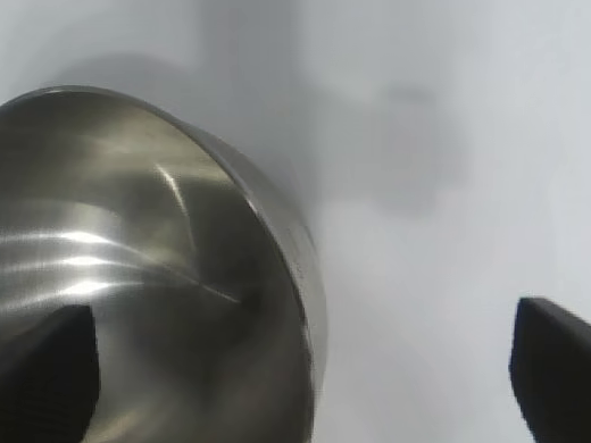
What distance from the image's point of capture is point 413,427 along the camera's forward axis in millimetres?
270

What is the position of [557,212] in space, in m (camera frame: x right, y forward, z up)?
(0.107, 0.240, 0.004)

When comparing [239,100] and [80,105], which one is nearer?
[80,105]

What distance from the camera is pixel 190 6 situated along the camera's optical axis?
0.950 feet

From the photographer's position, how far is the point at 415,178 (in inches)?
10.19

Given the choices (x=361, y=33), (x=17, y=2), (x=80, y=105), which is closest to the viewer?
(x=80, y=105)

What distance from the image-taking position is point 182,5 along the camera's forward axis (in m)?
0.29

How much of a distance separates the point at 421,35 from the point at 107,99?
0.14 metres

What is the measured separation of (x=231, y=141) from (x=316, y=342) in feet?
0.41

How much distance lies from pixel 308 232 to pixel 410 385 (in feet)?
0.27

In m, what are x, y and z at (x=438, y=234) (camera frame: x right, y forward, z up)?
(0.063, 0.258, -0.006)

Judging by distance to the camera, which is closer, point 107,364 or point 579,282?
point 579,282

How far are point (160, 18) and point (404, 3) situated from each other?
0.12 meters

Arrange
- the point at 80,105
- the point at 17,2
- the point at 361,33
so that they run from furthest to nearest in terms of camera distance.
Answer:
the point at 17,2 → the point at 361,33 → the point at 80,105

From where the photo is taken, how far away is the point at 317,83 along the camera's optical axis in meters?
0.27

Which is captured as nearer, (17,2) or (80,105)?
(80,105)

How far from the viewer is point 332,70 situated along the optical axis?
10.52 inches

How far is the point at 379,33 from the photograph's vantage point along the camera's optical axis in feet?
0.85

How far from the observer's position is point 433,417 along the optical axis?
10.50 inches

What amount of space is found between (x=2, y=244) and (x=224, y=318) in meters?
0.10

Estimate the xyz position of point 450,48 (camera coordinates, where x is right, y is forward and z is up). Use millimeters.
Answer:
(67, 248, 74)

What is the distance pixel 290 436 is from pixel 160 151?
138 mm

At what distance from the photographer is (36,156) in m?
0.24
